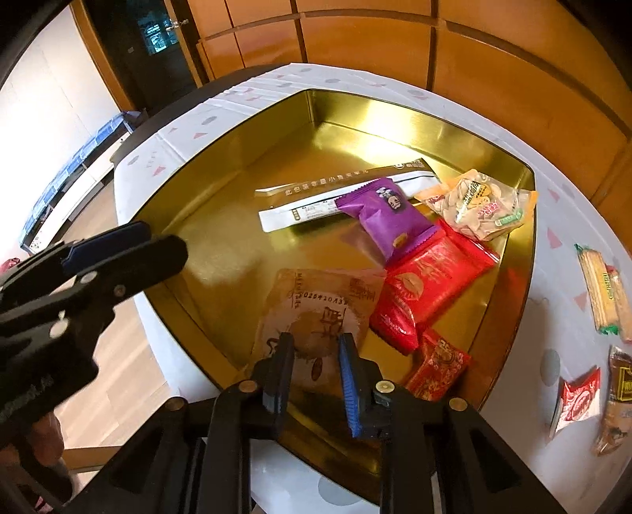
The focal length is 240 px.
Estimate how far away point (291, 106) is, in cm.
24.0
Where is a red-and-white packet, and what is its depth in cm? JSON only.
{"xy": [422, 284], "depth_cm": 14.4}
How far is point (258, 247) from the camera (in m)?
0.193
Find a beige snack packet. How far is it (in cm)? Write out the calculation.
Pixel: (315, 306)
Opposite edges: (264, 303), (365, 337)
Apparent size = sqrt((365 - 264)^2 + (337 - 303)^2) = 107 px
Real size: about 6.3 cm
Distance = focal length * real size / apparent size = 240 * 6.3 / 107 = 14.1 cm
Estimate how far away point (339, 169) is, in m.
0.226
